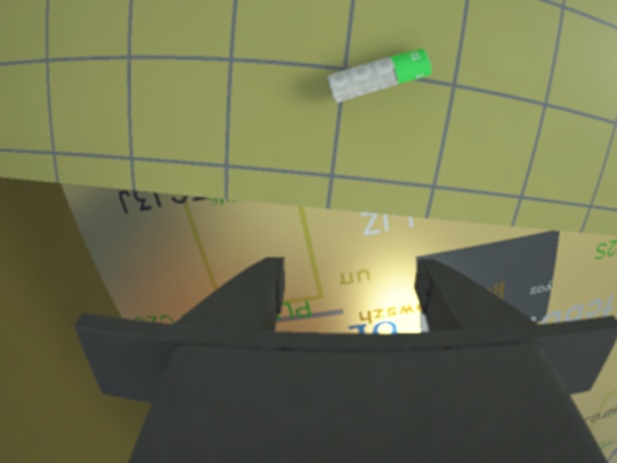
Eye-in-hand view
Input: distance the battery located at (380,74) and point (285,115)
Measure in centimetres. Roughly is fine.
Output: 5 centimetres
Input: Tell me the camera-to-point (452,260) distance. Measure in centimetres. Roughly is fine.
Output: 24 centimetres
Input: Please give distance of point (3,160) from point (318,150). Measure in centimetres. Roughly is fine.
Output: 22 centimetres
